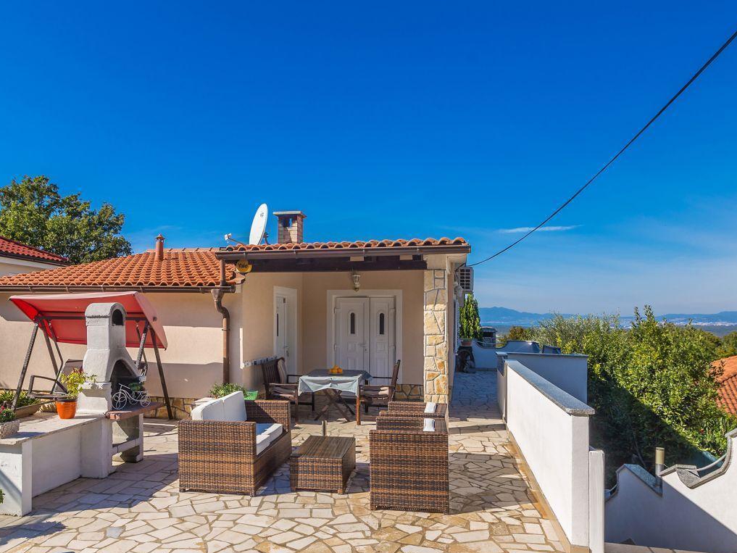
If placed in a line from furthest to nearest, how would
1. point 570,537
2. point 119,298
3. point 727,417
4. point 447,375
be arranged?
1. point 727,417
2. point 447,375
3. point 119,298
4. point 570,537

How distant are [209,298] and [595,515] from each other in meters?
7.93

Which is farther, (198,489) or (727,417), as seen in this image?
(727,417)

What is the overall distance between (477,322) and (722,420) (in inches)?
598

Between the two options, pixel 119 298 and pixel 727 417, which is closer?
pixel 119 298

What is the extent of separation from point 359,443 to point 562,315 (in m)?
18.4

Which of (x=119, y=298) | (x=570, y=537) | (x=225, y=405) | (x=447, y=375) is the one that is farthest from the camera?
(x=447, y=375)

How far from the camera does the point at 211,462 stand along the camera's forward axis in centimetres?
580

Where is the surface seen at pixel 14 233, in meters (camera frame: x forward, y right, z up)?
(26.26, -19.90, 2.42)

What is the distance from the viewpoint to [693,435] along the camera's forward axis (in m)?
13.0

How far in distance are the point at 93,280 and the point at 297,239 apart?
475 centimetres

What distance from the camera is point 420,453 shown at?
5406 millimetres

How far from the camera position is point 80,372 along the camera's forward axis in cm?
681

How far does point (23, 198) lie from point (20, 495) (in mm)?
29526

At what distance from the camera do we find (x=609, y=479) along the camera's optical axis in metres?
13.8

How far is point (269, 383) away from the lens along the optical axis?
1080 centimetres

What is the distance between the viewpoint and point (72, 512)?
5.15 metres

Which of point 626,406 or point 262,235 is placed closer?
point 262,235

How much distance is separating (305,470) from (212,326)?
501cm

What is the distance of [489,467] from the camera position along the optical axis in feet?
23.6

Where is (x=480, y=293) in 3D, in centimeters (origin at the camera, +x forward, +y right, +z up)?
(3506, 750, -128)

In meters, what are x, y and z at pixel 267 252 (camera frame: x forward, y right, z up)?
(9.67, -2.04, 0.46)

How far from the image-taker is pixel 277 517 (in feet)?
17.0
